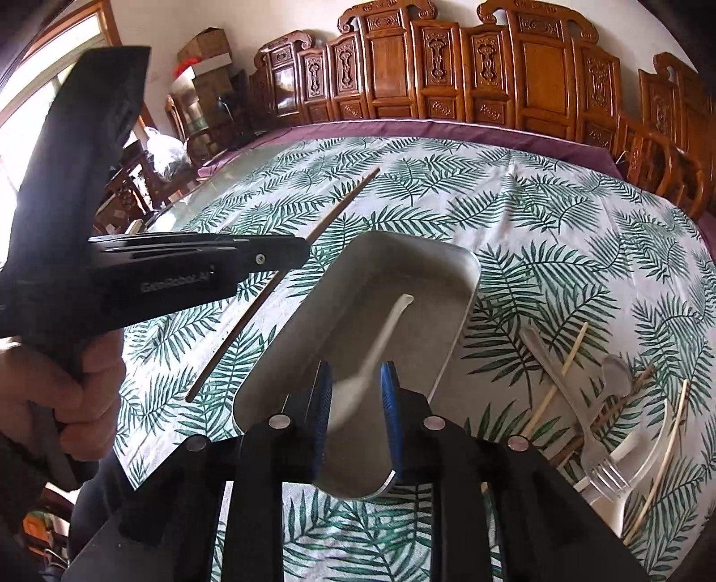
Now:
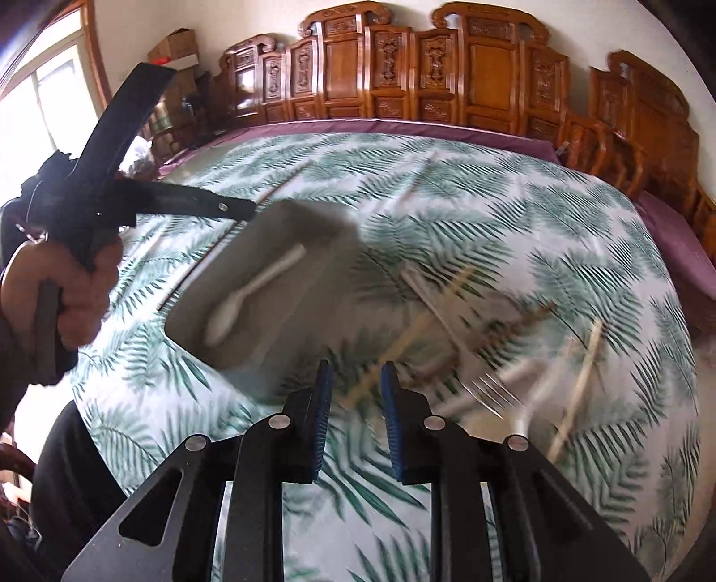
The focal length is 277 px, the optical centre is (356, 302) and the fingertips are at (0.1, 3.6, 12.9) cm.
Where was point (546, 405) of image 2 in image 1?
[642, 480]
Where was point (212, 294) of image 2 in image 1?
[289, 353]
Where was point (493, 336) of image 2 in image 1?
[608, 411]
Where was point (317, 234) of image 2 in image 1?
[415, 275]
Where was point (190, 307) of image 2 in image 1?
[265, 372]
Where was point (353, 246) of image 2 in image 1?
[471, 297]
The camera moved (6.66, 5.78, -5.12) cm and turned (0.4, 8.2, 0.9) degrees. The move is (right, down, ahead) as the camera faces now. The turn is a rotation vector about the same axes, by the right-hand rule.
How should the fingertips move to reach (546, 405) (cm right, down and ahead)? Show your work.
Same point in image 1: (642, 480)
Lens distortion: too large to triangulate
Depth by eye ≈ 17.3 cm
Right of the camera ≈ 15.4 cm
Down from the camera ≈ 8.3 cm
From the fingertips = (right, down, depth) - fingertips = (15.4, 8.3, 17.3) - (0.1, 3.6, 12.9) = (15.3, 4.7, 4.4) cm
Between the fingers? no
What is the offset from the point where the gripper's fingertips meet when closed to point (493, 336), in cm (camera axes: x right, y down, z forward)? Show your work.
Same point in image 1: (608, 411)
Lens distortion: too large to triangulate
Depth by eye ≈ 22.1 cm
Right of the camera ≈ 12.1 cm
Down from the camera ≈ 3.0 cm
From the fingertips = (right, down, depth) - fingertips = (12.1, 3.0, 22.1) - (0.1, 3.6, 12.9) = (12.0, -0.6, 9.2) cm
Between the fingers? no
